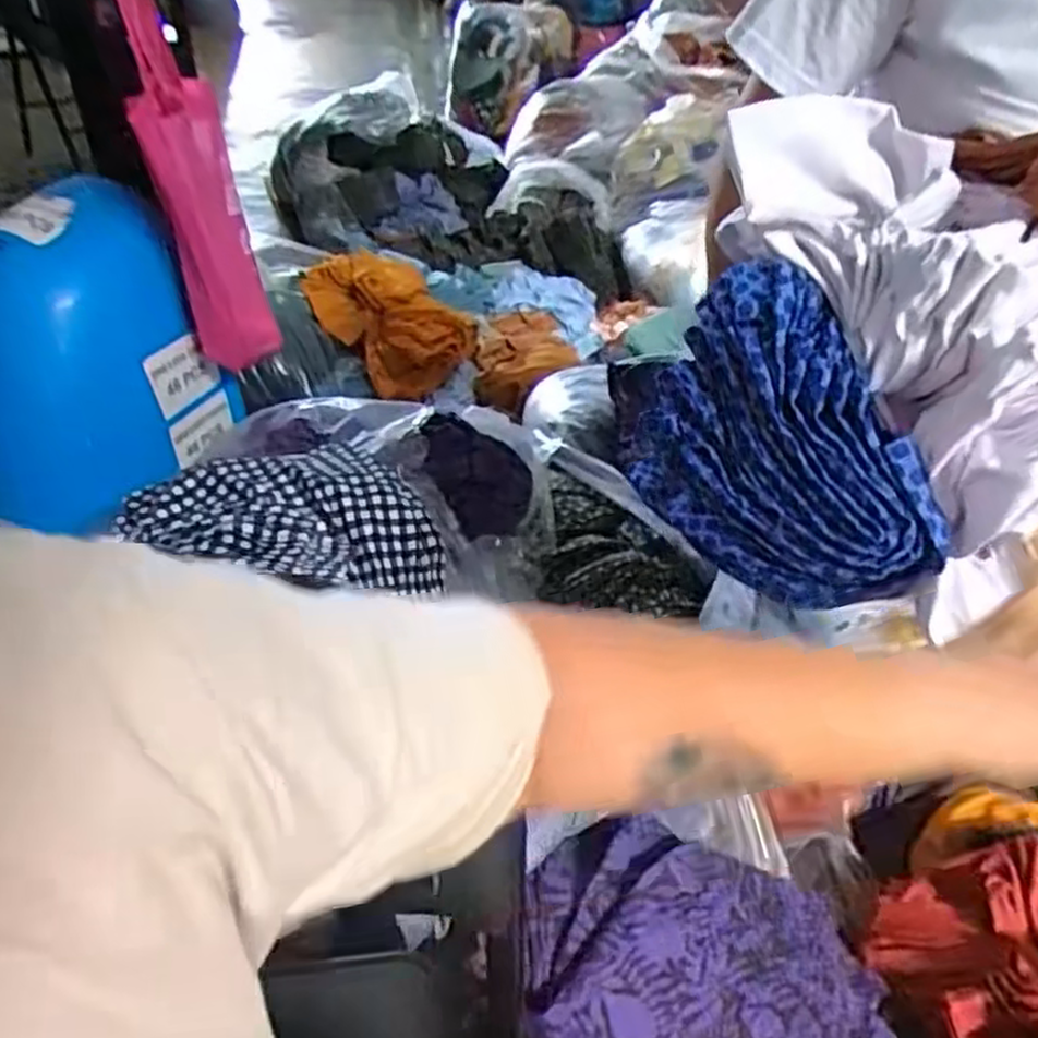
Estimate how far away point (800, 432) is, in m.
0.506
